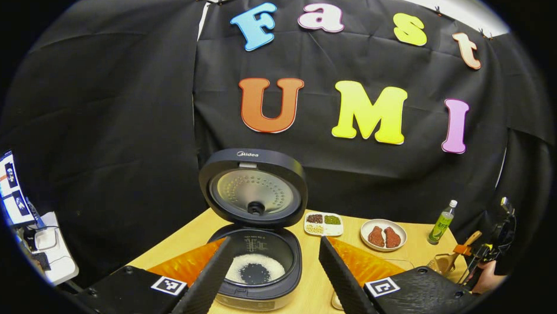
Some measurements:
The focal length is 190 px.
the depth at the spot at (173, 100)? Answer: 79.0 centimeters.
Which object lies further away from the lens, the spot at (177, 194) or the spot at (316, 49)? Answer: The spot at (177, 194).
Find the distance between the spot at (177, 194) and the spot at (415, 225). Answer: 117.7 centimeters.
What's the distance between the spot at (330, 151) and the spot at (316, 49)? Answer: 54.7 centimeters.
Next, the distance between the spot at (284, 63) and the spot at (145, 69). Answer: 66.1 centimeters.
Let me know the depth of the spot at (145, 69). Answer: 60.7 centimeters.
